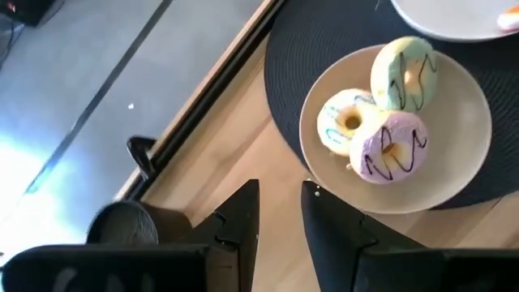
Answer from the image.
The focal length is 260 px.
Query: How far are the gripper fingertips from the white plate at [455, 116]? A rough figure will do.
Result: 28 cm
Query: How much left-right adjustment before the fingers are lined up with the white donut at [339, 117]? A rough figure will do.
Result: 8 cm right
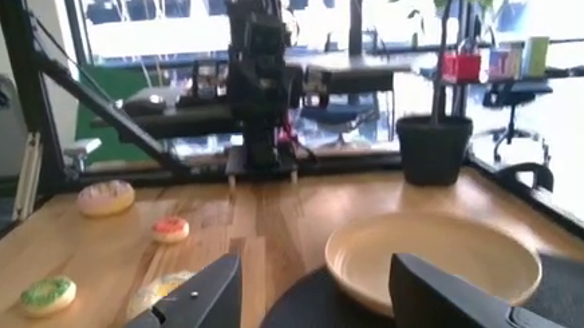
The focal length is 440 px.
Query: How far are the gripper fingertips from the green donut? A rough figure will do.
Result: 42 cm
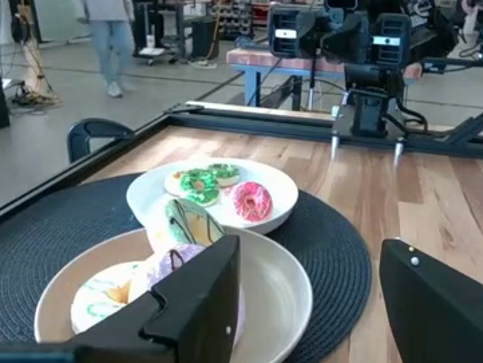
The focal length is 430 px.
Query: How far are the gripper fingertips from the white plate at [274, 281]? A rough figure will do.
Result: 26 cm
